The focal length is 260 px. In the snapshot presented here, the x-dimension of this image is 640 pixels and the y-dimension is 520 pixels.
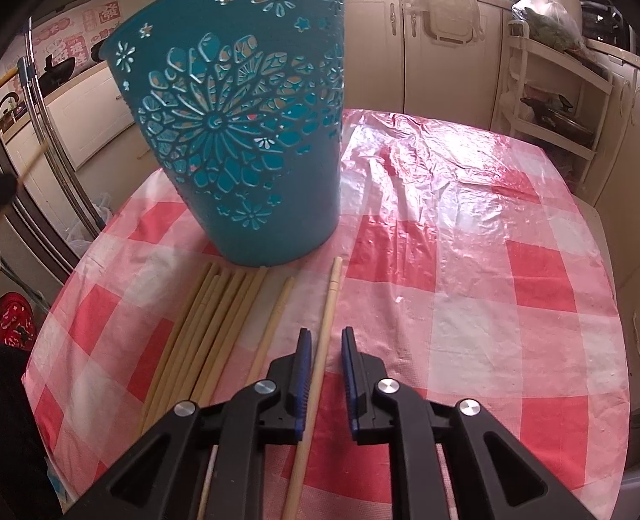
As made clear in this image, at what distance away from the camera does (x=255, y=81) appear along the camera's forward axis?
0.079 metres

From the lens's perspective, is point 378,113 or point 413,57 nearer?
point 378,113

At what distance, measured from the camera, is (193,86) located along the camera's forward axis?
0.073 meters

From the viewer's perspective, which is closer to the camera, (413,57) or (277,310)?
(277,310)

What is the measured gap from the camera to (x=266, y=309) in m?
0.145

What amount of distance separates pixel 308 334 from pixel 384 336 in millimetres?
39

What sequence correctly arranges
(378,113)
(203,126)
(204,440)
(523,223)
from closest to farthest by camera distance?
1. (204,440)
2. (203,126)
3. (523,223)
4. (378,113)

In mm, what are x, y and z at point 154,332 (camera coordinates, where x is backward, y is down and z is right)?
(-141, 46, -108)

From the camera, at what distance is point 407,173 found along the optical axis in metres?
0.215

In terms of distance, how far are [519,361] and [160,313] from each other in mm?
220

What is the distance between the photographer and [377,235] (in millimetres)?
171

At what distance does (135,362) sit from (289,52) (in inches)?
7.26

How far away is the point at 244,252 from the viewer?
0.510ft

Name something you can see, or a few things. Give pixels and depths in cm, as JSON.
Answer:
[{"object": "single chopstick", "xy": [323, 329], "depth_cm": 13.2}, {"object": "tabletop", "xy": [476, 286], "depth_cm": 13.6}]

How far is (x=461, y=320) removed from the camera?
0.124 m

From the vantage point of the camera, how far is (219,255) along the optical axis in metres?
0.179

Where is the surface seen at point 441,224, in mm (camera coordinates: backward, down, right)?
(-171, -26, 86)

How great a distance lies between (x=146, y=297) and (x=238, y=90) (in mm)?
156
